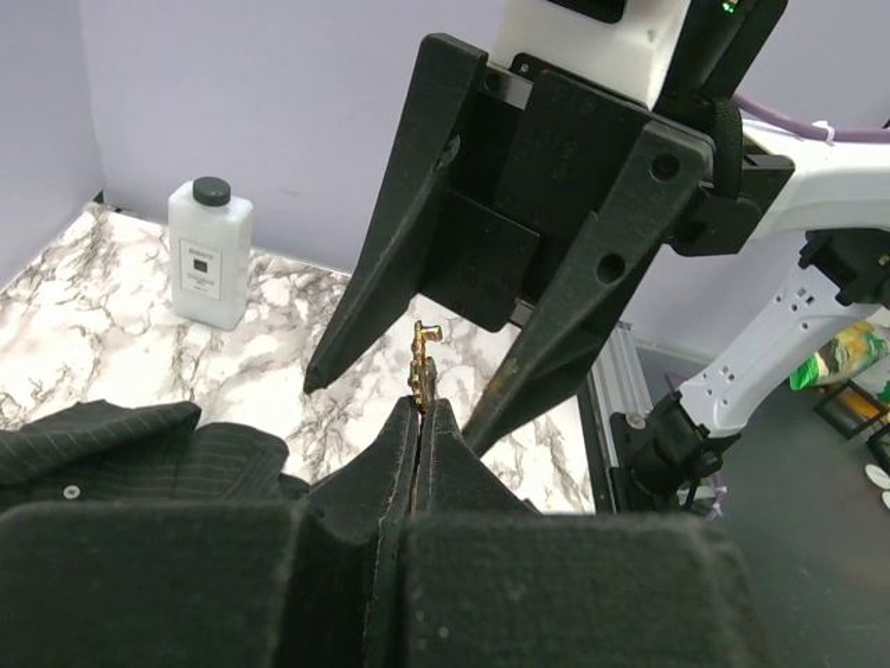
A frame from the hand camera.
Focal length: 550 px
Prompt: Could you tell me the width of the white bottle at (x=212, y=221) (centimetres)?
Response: ~7.9 cm

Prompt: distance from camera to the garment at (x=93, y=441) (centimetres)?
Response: ~43.4 cm

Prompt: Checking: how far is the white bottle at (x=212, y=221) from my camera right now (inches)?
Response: ~21.6 in

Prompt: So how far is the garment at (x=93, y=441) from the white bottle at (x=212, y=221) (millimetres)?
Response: ~236 mm

